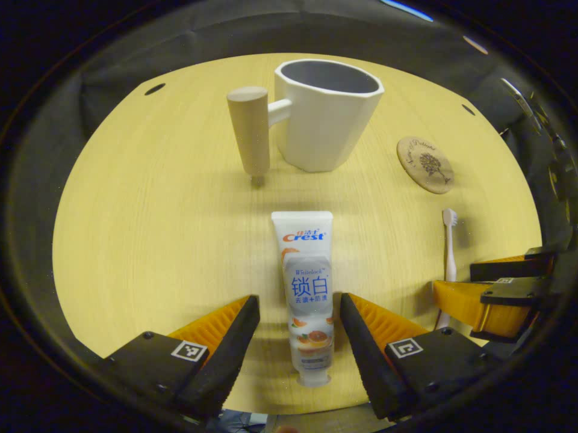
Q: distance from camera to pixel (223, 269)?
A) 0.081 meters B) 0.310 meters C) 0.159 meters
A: C
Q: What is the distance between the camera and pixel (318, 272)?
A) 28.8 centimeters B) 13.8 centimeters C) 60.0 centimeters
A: B
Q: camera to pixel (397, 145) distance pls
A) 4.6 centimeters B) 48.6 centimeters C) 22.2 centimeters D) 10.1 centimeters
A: C
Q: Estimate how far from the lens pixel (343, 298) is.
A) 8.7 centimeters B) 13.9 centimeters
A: B
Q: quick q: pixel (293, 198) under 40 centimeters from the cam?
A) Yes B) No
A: A
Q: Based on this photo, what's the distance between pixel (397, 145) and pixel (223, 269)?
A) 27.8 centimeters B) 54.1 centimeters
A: A
